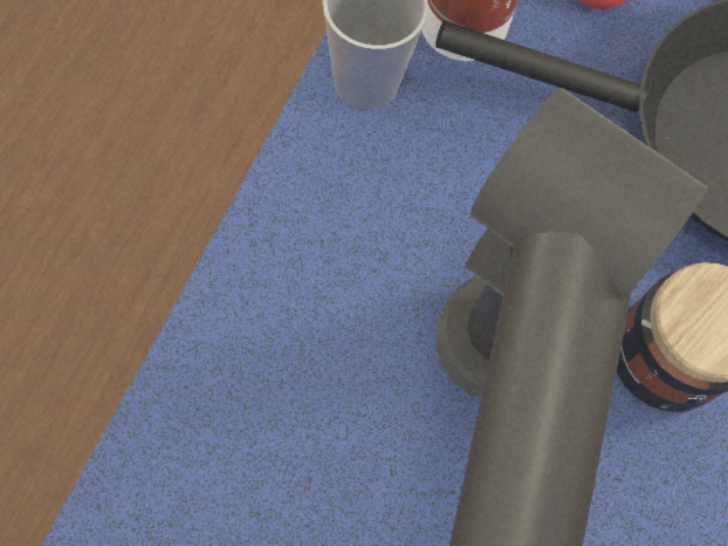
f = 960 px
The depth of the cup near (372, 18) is 76.8 cm.
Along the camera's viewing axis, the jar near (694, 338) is 64.0 cm out.
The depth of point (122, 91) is 178.8 cm.
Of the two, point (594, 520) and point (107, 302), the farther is point (107, 302).
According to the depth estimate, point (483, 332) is 65.7 cm from the camera.
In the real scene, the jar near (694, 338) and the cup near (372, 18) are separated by 35.1 cm, point to point.
